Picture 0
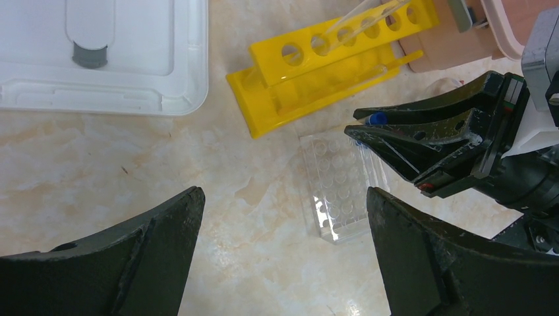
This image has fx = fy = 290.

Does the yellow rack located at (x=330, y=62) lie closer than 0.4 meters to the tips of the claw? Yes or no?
yes

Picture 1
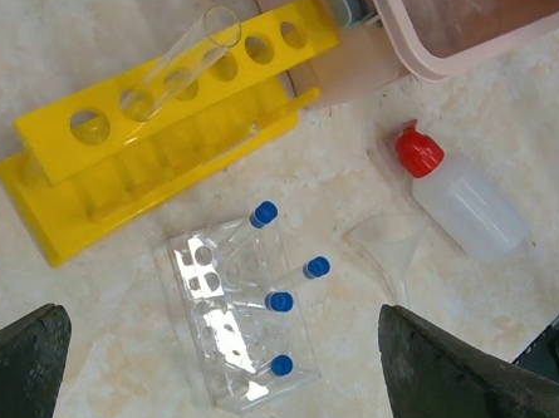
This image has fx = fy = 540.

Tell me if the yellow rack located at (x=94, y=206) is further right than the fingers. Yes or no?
no

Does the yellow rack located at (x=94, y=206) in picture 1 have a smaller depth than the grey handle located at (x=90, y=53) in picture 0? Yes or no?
no

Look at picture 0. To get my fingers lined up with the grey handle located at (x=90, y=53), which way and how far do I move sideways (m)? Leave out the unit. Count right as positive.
-0.186

